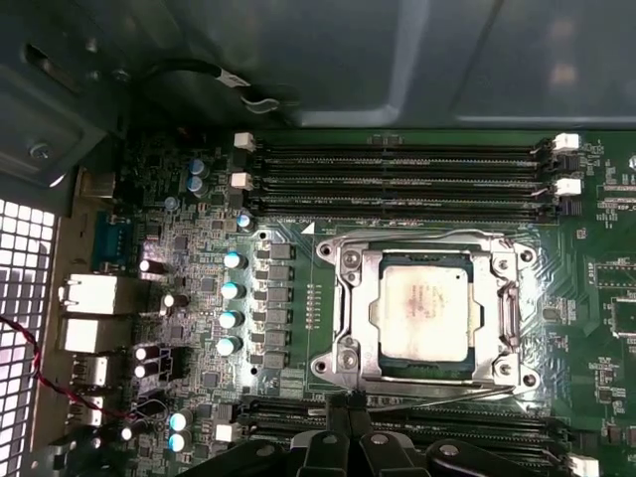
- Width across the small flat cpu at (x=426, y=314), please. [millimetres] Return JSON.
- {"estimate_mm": 44}
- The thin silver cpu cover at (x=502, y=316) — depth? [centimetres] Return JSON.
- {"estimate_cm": 18}
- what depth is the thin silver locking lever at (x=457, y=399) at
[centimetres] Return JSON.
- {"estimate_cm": 18}
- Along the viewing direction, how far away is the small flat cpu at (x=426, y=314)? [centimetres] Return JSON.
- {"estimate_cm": 18}
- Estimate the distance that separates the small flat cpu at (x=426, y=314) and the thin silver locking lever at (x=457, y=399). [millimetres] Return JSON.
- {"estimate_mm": 41}
